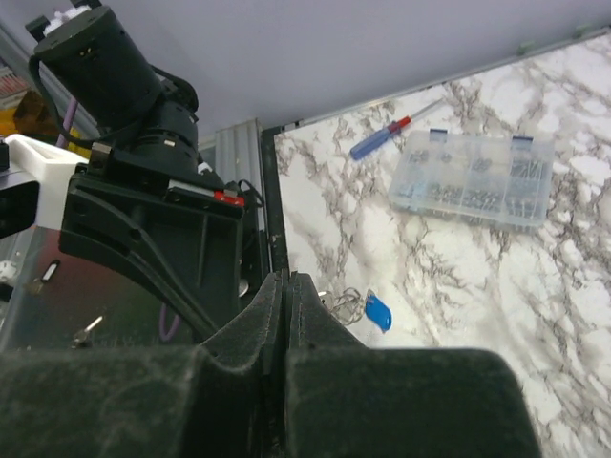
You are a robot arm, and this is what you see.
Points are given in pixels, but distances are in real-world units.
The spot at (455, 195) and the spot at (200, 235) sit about 39.3 cm from each other.
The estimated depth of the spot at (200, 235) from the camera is 23.1 cm.
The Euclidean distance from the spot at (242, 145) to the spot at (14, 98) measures 204.7 cm.
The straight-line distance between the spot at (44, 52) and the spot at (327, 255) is 41.3 cm.
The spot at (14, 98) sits 203.9 cm from the camera.
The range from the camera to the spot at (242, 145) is 75.0 cm.
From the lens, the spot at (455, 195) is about 51.2 cm away.
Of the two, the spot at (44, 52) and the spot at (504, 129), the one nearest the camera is the spot at (44, 52).
